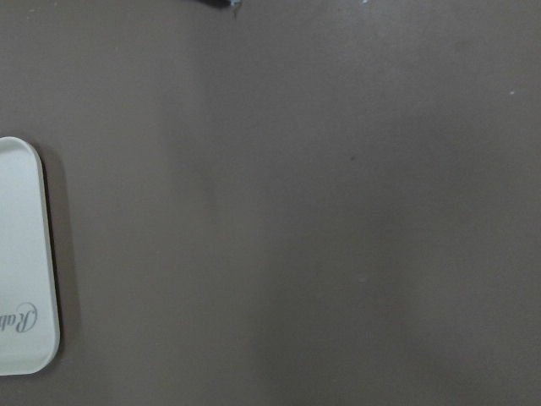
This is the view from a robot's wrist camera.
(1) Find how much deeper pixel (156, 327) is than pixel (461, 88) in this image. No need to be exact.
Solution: 56 millimeters
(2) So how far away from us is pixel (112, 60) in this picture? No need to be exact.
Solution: 356 millimeters
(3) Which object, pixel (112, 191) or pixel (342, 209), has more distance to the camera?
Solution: pixel (112, 191)
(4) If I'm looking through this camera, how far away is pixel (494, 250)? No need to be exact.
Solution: 278 millimeters
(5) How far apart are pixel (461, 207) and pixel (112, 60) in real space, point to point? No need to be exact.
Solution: 321 millimeters
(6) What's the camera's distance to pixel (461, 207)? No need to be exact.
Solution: 284 millimeters
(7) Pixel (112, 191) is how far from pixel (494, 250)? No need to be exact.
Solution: 316 millimeters
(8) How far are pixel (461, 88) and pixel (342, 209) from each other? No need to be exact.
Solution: 123 millimeters
